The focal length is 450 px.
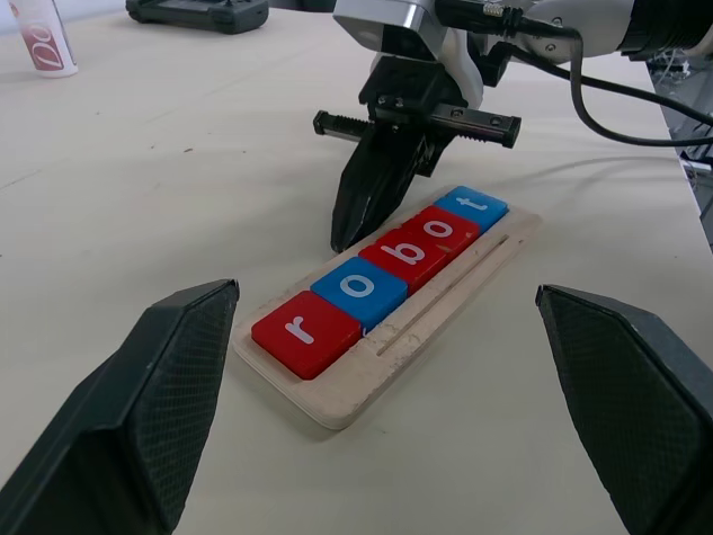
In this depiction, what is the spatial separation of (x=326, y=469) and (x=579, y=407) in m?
0.09

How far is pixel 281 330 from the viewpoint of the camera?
0.17m

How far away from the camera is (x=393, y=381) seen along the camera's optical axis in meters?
0.17

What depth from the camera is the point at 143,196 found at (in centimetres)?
27.5

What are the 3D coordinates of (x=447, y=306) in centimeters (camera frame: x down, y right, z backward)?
(1.7, 4.0, -19.4)

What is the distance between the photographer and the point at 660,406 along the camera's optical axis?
0.06 metres

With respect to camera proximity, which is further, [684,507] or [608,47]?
[608,47]

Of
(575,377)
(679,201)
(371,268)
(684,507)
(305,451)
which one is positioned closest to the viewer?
(684,507)

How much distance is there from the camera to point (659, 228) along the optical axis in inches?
10.42

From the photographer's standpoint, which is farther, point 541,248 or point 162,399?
point 541,248

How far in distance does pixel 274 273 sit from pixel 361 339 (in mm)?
69

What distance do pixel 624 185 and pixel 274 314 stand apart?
0.873ft

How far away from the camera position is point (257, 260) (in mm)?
228

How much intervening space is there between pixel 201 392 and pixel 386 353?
0.10 metres

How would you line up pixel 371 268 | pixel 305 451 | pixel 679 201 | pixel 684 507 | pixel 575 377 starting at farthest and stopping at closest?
pixel 679 201 → pixel 371 268 → pixel 305 451 → pixel 575 377 → pixel 684 507

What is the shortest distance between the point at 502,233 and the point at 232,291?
0.18 m

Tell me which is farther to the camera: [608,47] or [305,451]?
[608,47]

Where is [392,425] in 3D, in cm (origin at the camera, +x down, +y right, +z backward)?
(5.7, 1.3, -16.0)

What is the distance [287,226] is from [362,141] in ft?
0.21

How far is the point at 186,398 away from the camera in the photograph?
0.07m

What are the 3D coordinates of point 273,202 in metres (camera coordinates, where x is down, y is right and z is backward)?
(-0.040, -0.051, -0.273)

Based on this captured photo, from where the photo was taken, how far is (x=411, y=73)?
0.23 metres

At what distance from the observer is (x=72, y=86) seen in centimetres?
44.7
